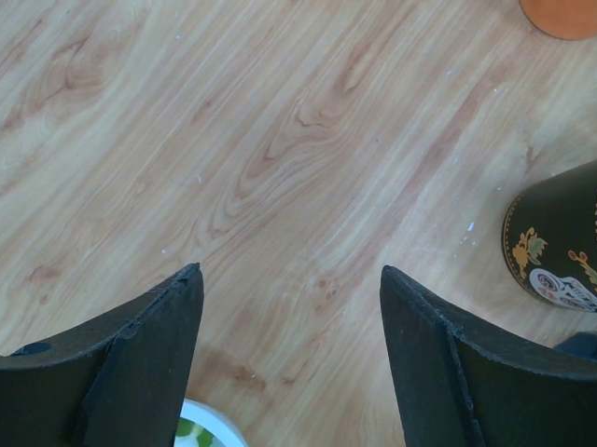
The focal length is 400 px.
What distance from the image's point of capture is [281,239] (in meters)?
0.317

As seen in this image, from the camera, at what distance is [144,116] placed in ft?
1.087

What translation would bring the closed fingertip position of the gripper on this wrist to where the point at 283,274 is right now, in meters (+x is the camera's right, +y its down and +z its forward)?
(-0.009, 0.021, 0.165)

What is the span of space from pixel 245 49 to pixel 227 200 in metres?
0.129

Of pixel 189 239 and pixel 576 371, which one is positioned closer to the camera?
pixel 576 371

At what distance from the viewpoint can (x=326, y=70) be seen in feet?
1.097

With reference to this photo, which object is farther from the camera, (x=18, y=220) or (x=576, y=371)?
(x=18, y=220)

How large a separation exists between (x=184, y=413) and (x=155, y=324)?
159 mm

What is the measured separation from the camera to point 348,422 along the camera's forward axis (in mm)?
299

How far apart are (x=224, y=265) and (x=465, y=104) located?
0.234 metres

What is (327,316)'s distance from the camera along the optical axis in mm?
309

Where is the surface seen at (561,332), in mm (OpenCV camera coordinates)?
(200, 84, 305)

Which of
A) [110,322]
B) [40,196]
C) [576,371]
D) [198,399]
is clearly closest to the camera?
[576,371]

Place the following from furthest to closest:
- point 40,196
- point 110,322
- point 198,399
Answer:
point 40,196
point 198,399
point 110,322

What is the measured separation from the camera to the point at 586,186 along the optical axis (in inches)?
8.96

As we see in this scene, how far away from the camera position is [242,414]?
301 mm

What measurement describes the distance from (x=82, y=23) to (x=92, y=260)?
204 mm

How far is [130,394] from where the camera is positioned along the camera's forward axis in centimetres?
8.1

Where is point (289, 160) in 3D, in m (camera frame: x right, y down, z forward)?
(-0.007, -0.051, 0.325)

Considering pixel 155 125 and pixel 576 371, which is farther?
pixel 155 125

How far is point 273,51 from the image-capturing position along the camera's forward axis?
0.337 m

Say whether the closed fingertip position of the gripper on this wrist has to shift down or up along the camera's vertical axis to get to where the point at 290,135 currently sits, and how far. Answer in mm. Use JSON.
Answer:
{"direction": "up", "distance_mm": 90}

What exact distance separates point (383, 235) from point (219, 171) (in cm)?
14.0

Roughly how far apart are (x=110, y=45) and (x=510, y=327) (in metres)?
0.398

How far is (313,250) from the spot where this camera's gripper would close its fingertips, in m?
0.167

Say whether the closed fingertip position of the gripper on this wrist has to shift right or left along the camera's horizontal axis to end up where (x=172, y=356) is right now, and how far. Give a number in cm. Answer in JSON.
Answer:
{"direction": "left", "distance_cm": 3.2}

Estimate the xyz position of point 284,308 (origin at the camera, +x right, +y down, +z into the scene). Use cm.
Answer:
(-1.0, 6.6, 31.1)
